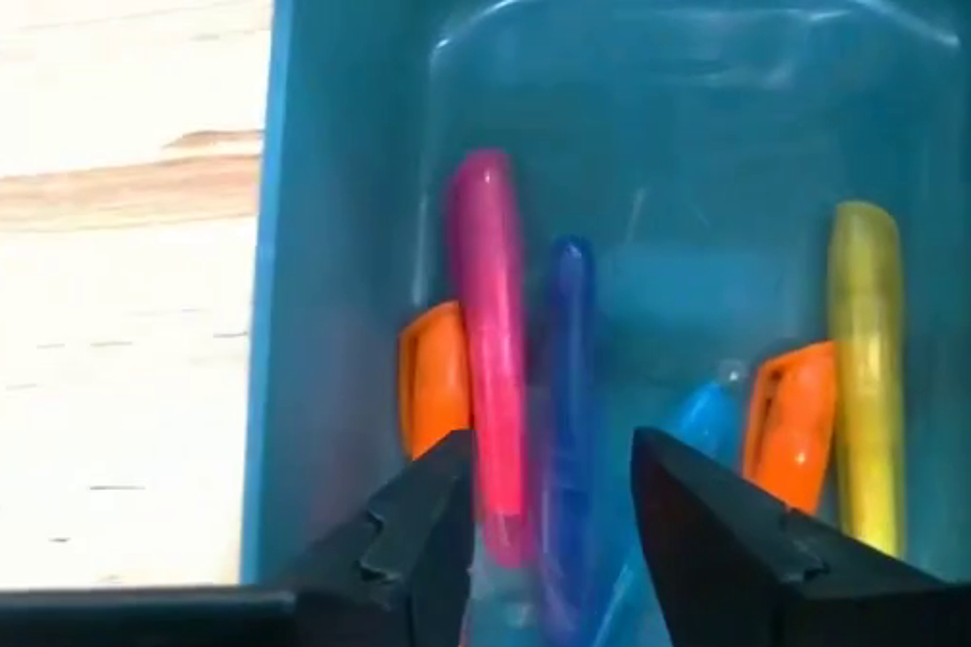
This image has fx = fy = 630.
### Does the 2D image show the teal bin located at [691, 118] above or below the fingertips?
In the 2D image, the teal bin located at [691, 118] is above the fingertips.

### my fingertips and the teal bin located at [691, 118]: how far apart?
That's about 8 cm.

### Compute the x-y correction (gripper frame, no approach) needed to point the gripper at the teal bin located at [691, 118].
To line the gripper up with the teal bin located at [691, 118] in its own frame, it should move 3 cm right and 5 cm up.

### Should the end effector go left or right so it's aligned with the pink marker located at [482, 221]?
left

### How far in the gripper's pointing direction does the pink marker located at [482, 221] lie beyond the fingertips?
4 cm forward.

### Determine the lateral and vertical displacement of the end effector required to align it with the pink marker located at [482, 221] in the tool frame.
It's 1 cm left and 3 cm up in the gripper's frame.

